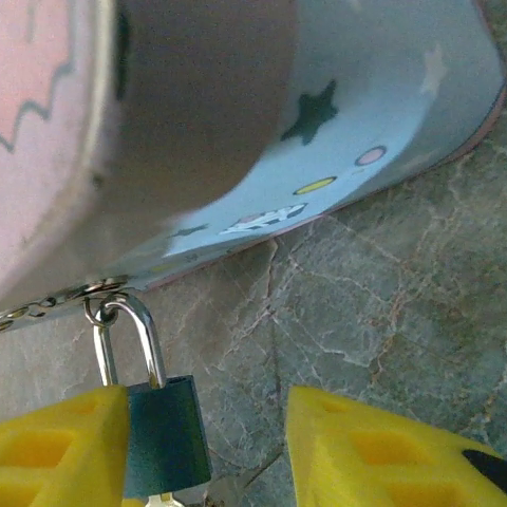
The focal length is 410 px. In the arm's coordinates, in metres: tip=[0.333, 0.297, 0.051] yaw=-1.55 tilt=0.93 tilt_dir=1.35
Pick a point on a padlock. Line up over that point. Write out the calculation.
Padlock: pixel (167, 459)
Going straight down, the gripper lands at: (302, 360)
Offset right in the image: about -0.006 m
Offset up in the image: about -0.015 m
Image right, in the arm's axes = (cos(yaw), sin(yaw)) = (cos(-1.55), sin(-1.55)) = (0.021, -1.000)
Image up, in the arm's axes = (-sin(yaw), cos(yaw)) = (1.000, 0.021)
Move = offset right * image right + offset up * image up = -0.006 * (0.021, -1.000) + (-0.015) * (1.000, 0.021) = (-0.015, 0.006) m
Target = tip + move = (0.333, 0.297) + (-0.015, 0.006) = (0.318, 0.303) m
Length of the move = sqrt((-0.015)^2 + 0.006^2) = 0.016 m
Lined up to begin with (within 0.02 m)? 0.016 < 0.02, so yes
